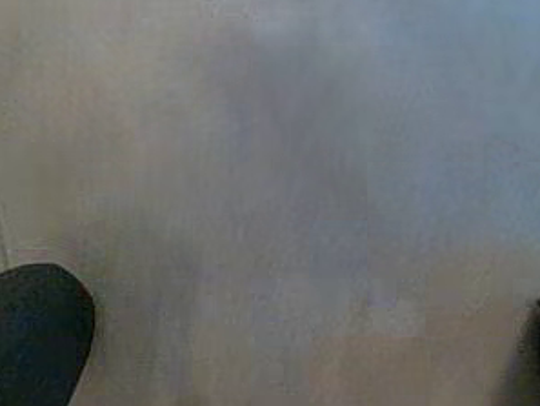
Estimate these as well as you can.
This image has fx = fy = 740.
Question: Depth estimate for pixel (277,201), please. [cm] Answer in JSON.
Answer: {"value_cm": 10.7}

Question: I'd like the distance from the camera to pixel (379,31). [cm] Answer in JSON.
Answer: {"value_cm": 12.3}

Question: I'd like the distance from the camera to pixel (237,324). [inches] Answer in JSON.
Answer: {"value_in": 3.9}

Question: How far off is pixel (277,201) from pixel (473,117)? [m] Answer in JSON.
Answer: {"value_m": 0.034}

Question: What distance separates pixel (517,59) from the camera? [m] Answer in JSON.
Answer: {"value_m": 0.128}

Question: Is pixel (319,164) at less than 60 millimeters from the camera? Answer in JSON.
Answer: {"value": false}

